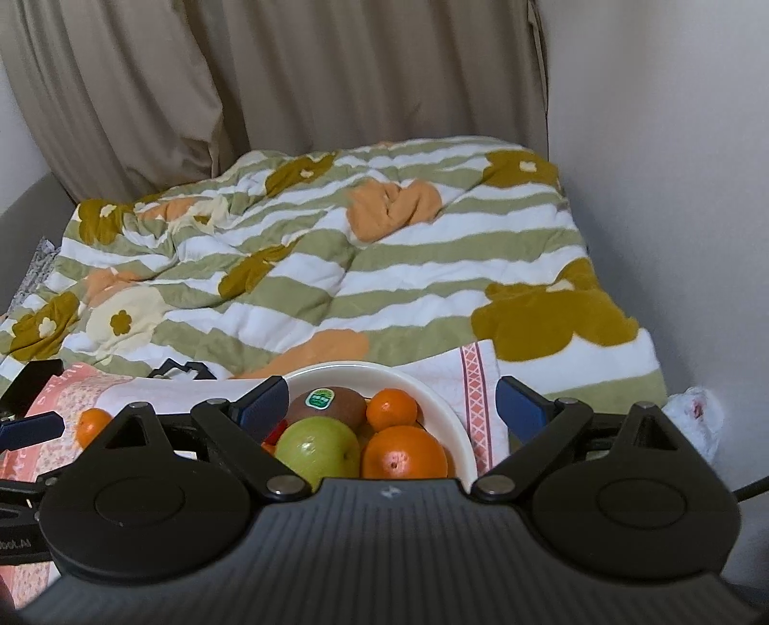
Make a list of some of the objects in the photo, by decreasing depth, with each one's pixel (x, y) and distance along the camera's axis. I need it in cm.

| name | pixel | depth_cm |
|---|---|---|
| beige curtain | [122, 100] | 91.9 |
| striped floral blanket | [412, 251] | 72.4 |
| white cloth | [466, 377] | 30.4 |
| white bowl | [366, 379] | 27.9 |
| brown kiwi | [345, 405] | 25.1 |
| orange fruit | [389, 407] | 24.8 |
| orange fruit | [396, 452] | 20.7 |
| green apple | [316, 448] | 19.4 |

